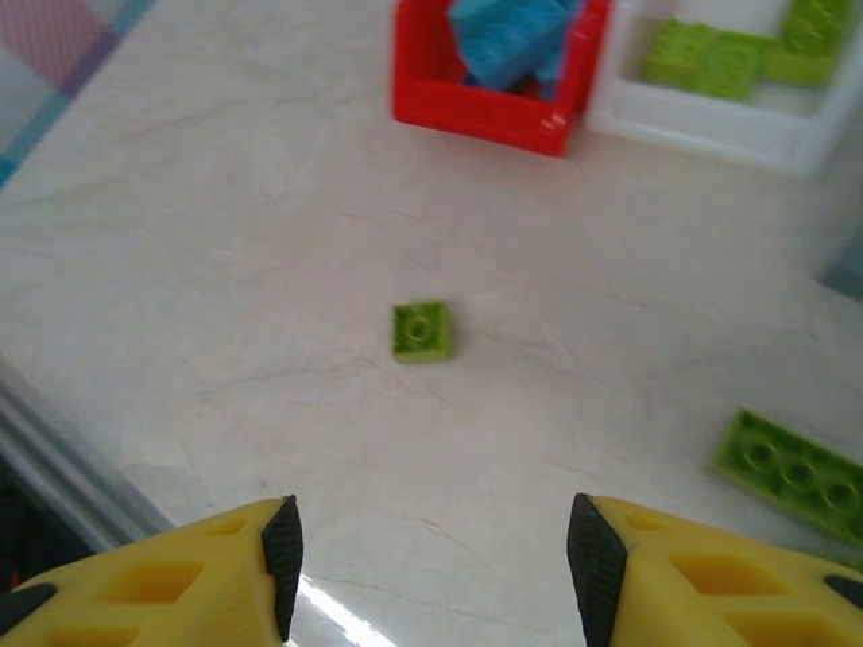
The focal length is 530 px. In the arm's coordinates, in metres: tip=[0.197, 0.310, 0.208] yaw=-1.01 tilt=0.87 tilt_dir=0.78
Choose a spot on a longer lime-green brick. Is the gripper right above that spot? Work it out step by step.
Longer lime-green brick: pixel (796, 475)
Where the gripper would land: (527, 532)
Error right in the image: about 0.121 m
Error up in the image: about 0.022 m
Image right, in the arm's axes = (cos(yaw), sin(yaw)) = (cos(-1.01), sin(-1.01)) = (0.532, -0.847)
Image up, in the arm's axes = (-sin(yaw), cos(yaw)) = (0.847, 0.532)
Move = error right * image right + error up * image up = 0.121 * (0.532, -0.847) + 0.022 * (0.847, 0.532) = (0.083, -0.091) m
Target = tip + move = (0.197, 0.310) + (0.083, -0.091) = (0.280, 0.219) m
Length of the move = sqrt(0.083^2 + (-0.091)^2) = 0.123 m
Lined up (within 0.02 m)? 0.123 >= 0.02, so no
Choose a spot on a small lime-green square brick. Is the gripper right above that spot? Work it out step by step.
Small lime-green square brick: pixel (422, 330)
Where the gripper would land: (527, 532)
Error right in the image: about -0.050 m
Error up in the image: about 0.108 m
Image right, in the arm's axes = (cos(yaw), sin(yaw)) = (cos(-1.01), sin(-1.01)) = (0.532, -0.847)
Image up, in the arm's axes = (-sin(yaw), cos(yaw)) = (0.847, 0.532)
Move = error right * image right + error up * image up = -0.050 * (0.532, -0.847) + 0.108 * (0.847, 0.532) = (0.065, 0.100) m
Target = tip + move = (0.197, 0.310) + (0.065, 0.100) = (0.262, 0.410) m
Length of the move = sqrt(0.065^2 + 0.100^2) = 0.119 m
Lined up (within 0.02 m)? 0.119 >= 0.02, so no
